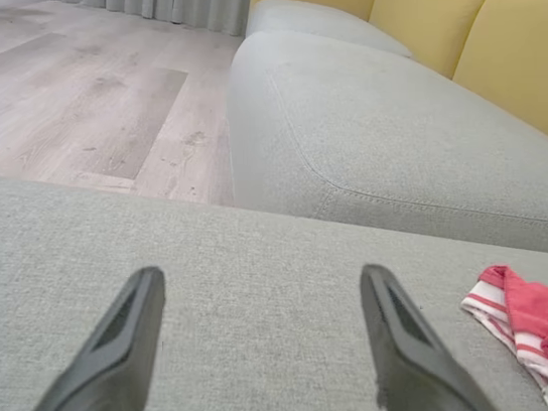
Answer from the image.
Q1. From where this photo was taken, how far away is the spot at [422, 144]? Reply in plain English.
A1. Approximately 653 millimeters.

Q2. Quick one: the spot at [260, 15] or the spot at [530, 65], which is farther out from the camera? Reply in plain English.
A2. It's the spot at [260, 15].

Q3. In this picture, how far from the camera is the spot at [193, 87]? Reply in plain English.
A3. 2050 millimeters.

Q4. Give an estimate of the distance between the spot at [287, 59] and the spot at [41, 229]. Reply in plain English.
A4. About 846 millimeters.

Q5. The spot at [258, 293] — depth? Reply in plain English.
A5. The depth is 260 millimeters.

Q6. Tell me how far into the scene the spot at [41, 229] sits, measured from the camera. Reply in plain English.
A6. Approximately 283 millimeters.

Q7. depth of the spot at [287, 59]
Reply in plain English.
A7. Roughly 1050 millimeters from the viewpoint.

